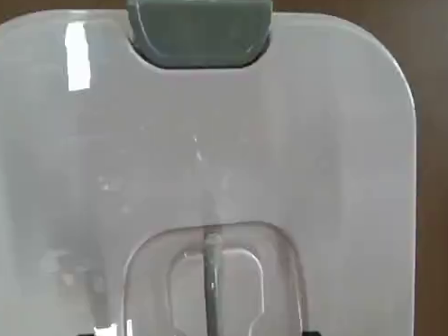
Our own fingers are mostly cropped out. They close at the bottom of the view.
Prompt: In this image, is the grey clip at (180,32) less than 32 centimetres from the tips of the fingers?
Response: yes

